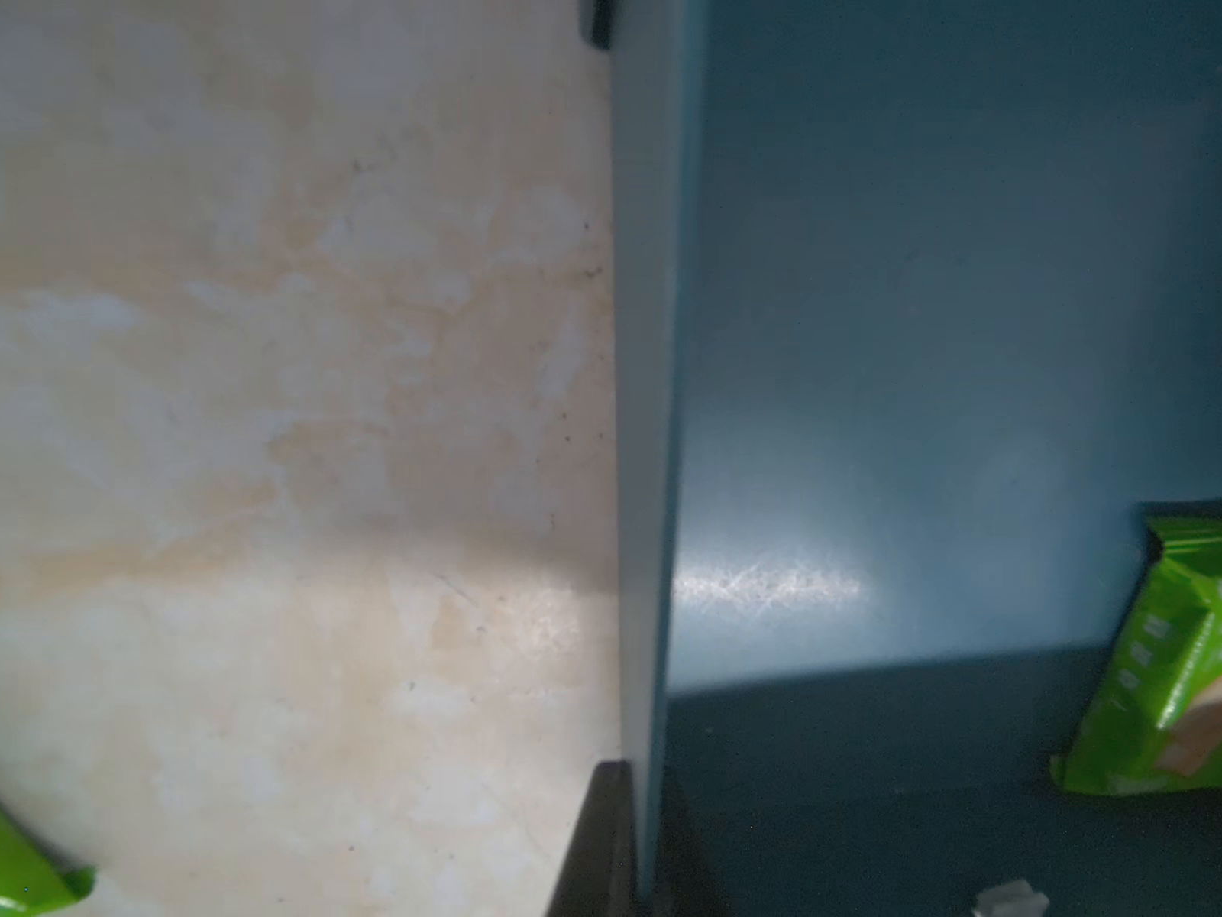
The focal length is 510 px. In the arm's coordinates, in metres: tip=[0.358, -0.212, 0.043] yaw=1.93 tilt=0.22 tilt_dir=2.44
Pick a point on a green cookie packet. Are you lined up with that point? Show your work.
Green cookie packet: pixel (1162, 727)
Spot straight below the gripper: (587, 647)
Offset right in the picture: about 0.140 m
Offset up in the picture: about -0.022 m
Picture right, in the arm's axes = (cos(yaw), sin(yaw)) = (cos(1.93), sin(1.93)) = (-0.352, 0.936)
Picture up, in the arm's axes = (-sin(yaw), cos(yaw)) = (-0.936, -0.352)
Move = offset right * picture right + offset up * picture up = 0.140 * (-0.352, 0.936) + (-0.022) * (-0.936, -0.352) = (-0.029, 0.139) m
Target = tip + move = (0.358, -0.212) + (-0.029, 0.139) = (0.329, -0.073) m
Distance to move = sqrt((-0.029)^2 + 0.139^2) = 0.142 m
Lined up (within 0.02 m)? 0.142 >= 0.02, so no
